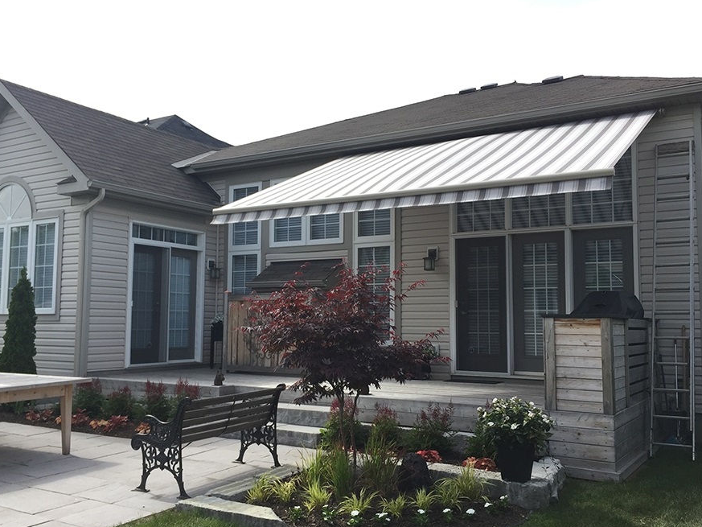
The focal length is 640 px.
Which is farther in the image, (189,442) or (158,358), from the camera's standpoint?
(158,358)

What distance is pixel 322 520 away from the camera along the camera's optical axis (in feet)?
16.1

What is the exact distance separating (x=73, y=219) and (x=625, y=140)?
882 cm

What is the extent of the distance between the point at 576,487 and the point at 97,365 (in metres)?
8.06

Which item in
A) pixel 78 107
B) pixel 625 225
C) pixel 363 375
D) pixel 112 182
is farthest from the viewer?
pixel 78 107

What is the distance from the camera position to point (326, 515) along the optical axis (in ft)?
15.9

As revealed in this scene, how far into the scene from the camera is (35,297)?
11.5 metres

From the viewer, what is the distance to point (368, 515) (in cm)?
496

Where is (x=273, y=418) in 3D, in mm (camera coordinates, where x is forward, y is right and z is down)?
(6832, -838, 1666)

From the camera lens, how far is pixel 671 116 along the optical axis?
897 cm

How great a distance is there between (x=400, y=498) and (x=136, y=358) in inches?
319

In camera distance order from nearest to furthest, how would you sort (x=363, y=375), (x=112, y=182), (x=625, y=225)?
(x=363, y=375)
(x=625, y=225)
(x=112, y=182)

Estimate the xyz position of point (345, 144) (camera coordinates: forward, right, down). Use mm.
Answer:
(11590, -104, -2148)

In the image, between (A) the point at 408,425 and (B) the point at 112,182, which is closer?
(A) the point at 408,425

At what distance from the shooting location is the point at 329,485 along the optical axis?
5331mm

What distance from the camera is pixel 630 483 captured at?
20.1ft

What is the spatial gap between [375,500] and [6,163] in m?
10.7

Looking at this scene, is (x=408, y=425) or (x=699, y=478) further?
(x=408, y=425)

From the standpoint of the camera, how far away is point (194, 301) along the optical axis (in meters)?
13.0

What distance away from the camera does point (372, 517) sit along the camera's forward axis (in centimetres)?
491

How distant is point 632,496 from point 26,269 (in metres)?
10.5

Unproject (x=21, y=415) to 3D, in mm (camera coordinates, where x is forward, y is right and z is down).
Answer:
(9980, -5222, 2407)

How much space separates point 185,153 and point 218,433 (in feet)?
34.2
